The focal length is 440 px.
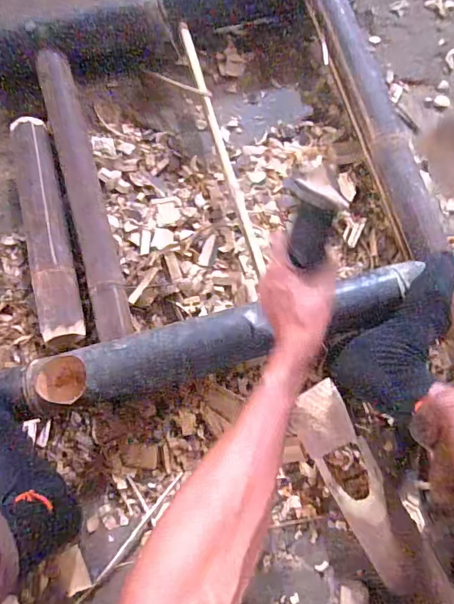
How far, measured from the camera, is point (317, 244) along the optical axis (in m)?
0.449

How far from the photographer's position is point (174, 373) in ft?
1.911

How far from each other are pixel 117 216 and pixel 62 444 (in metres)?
0.324

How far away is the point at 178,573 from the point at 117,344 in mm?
313

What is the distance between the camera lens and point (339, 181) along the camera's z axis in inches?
25.74

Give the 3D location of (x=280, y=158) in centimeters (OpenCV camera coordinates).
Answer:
(8.1, -21.9, 67.4)

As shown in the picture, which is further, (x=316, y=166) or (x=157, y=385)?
(x=316, y=166)

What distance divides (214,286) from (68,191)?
24.3 centimetres

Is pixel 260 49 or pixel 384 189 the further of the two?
pixel 260 49

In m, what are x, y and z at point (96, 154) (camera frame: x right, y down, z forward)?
(-0.197, -0.223, 0.668)

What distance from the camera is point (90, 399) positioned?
21.61 inches

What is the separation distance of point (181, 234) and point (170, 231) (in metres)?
0.017

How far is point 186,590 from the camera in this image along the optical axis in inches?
10.48

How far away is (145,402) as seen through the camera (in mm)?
587

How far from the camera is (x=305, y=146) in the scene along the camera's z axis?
675mm

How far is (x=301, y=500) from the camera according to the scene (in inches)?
22.43

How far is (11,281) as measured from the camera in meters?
0.631

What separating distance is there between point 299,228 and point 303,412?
0.233 metres

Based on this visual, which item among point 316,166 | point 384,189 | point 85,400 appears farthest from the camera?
point 316,166

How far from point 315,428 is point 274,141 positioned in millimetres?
425

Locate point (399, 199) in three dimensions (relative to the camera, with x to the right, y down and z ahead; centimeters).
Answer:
(23.1, -13.8, 59.3)

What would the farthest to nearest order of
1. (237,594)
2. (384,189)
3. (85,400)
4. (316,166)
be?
(316,166) → (384,189) → (85,400) → (237,594)

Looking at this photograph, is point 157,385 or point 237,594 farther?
point 157,385
